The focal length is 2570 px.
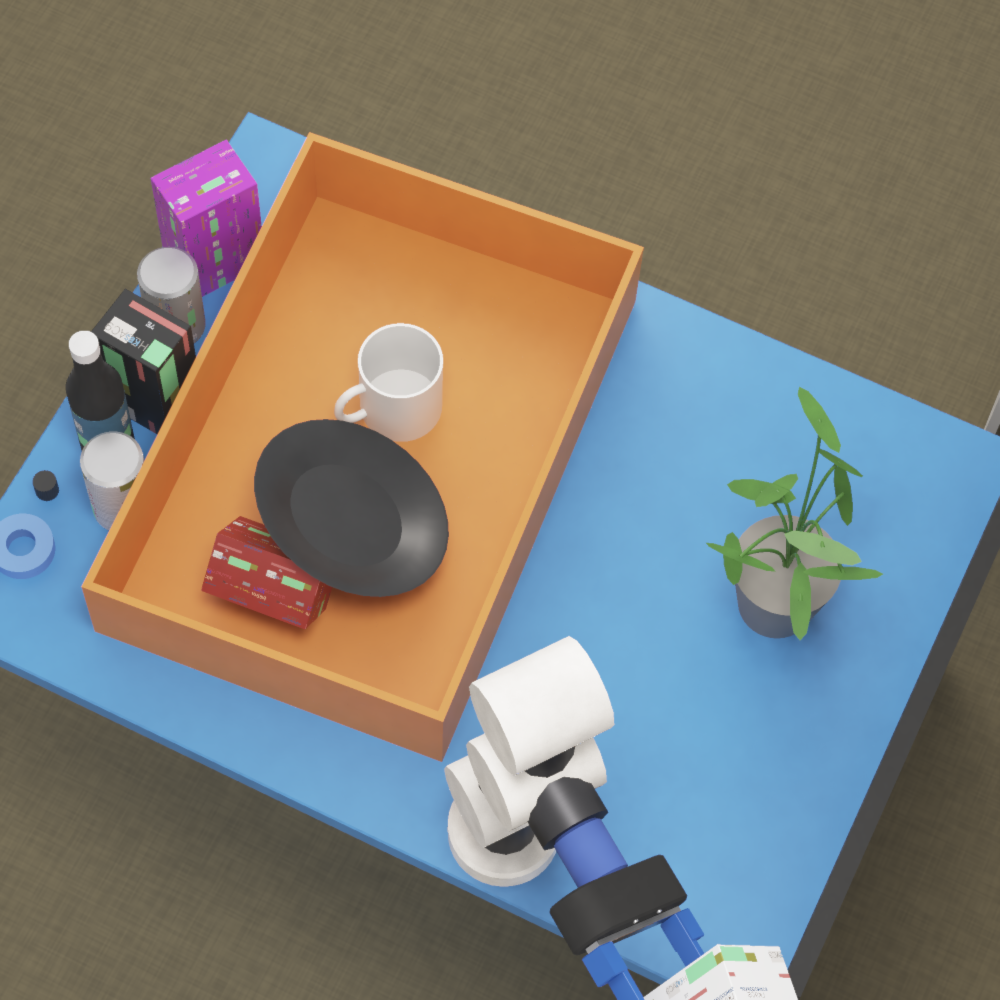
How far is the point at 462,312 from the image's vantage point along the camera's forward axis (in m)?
2.932

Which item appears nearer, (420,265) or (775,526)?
(775,526)

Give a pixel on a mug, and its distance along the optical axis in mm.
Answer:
(397,383), 2886 mm

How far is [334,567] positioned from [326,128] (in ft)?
4.129

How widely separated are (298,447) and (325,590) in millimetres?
158

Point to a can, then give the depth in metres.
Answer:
[110, 473], 2.700 metres

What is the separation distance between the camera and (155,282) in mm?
2801

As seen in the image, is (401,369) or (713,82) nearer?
(401,369)

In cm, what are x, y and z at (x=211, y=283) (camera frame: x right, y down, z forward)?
(-32.7, -24.6, 292.1)

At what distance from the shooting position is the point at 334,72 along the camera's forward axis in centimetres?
383.2

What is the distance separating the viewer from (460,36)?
12.684ft

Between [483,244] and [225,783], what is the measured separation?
84.5 centimetres

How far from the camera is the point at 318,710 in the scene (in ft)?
8.875

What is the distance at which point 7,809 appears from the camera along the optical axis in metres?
3.325

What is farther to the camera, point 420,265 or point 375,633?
point 420,265

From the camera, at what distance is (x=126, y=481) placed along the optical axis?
2700 millimetres

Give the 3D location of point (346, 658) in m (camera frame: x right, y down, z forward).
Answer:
(-0.164, 0.169, 2.746)

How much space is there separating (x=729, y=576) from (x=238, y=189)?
0.693m

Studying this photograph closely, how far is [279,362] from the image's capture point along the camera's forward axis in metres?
2.898
